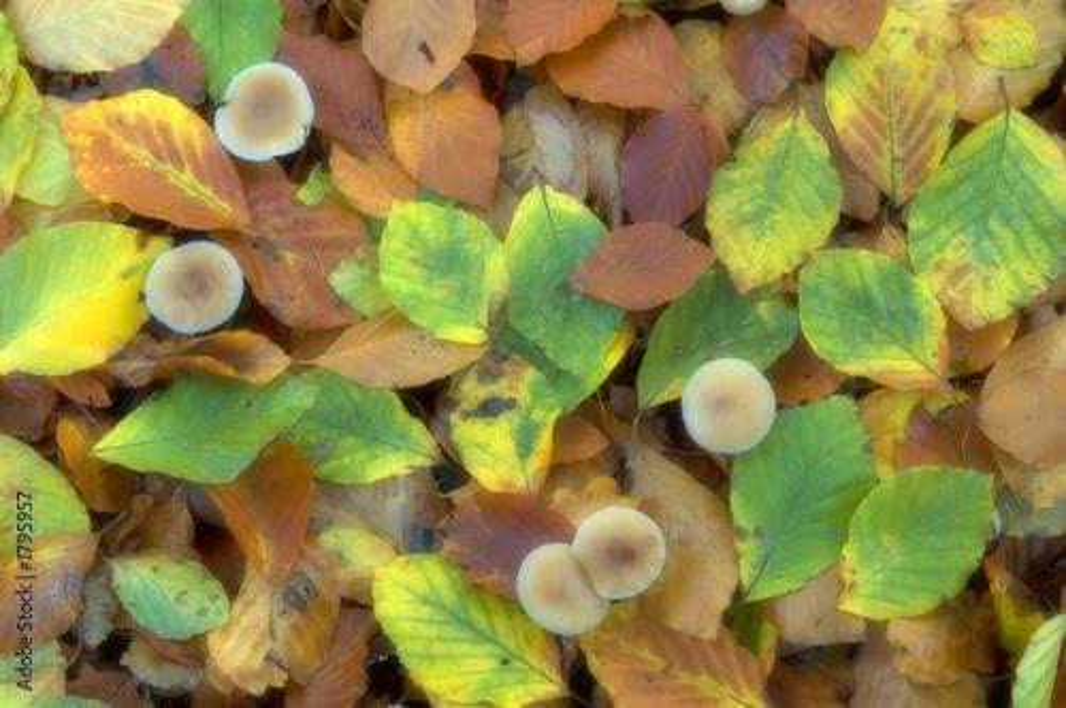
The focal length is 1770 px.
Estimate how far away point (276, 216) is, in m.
0.653
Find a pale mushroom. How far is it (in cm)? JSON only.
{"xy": [265, 111], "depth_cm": 64.9}
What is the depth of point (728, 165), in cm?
64.7
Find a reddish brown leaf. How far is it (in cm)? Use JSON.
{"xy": [199, 359], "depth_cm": 61.9}
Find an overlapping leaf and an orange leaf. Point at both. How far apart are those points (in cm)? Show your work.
Overlapping leaf: at (892, 105), depth: about 65.1 cm
Orange leaf: at (154, 161), depth: about 64.6 cm
Difference across the image: about 27.1 cm
Depth difference = 65.1 - 64.6 = 0.5 cm
Total distance = sqrt(difference across the image^2 + depth difference^2) = sqrt(27.1^2 + 0.5^2) = 27.1 cm
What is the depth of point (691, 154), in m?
0.648
